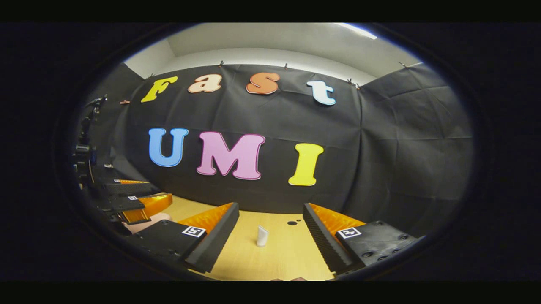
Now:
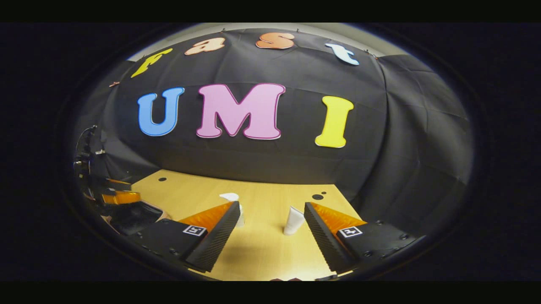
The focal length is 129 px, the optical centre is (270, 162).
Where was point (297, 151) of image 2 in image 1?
[273, 189]
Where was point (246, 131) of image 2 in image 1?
[234, 173]
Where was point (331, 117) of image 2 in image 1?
[303, 161]
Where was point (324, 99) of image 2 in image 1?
[297, 146]
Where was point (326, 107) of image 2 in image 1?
[298, 154]
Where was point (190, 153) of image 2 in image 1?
[190, 184]
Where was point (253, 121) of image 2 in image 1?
[240, 165]
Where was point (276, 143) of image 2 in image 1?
[257, 182]
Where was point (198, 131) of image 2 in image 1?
[198, 169]
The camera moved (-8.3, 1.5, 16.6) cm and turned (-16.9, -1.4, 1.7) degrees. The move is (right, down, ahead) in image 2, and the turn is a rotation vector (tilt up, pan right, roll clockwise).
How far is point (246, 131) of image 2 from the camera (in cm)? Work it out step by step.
Match in image 1: (234, 173)
Lens distortion: small
Corrected for the turn = (234, 173) rotated by (16.9, 1.4, -1.7) degrees = (237, 136)
Disparity in x = 237 - 246 = -9 px, too small to triangulate
Depth by eye ≈ 52.9 cm
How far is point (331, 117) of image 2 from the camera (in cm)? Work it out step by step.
Match in image 1: (303, 161)
Lens distortion: too large to triangulate
Depth by eye ≈ 49.7 cm
